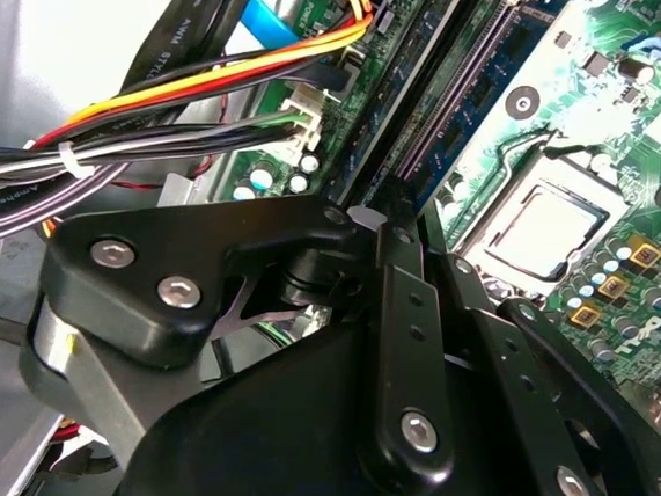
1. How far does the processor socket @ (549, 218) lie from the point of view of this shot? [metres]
Close to 0.177 metres.
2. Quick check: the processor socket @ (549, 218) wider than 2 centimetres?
Yes
